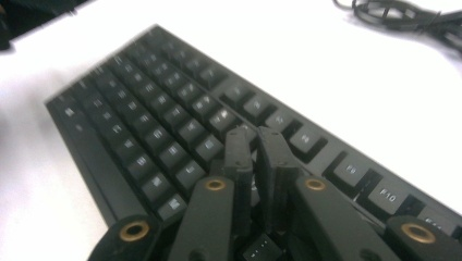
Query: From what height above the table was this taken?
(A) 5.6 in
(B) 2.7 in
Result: (A)
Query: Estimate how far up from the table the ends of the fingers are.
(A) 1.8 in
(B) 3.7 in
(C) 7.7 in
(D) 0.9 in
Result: (A)
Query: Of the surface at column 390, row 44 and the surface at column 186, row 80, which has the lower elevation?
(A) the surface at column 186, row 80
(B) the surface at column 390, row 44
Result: (B)
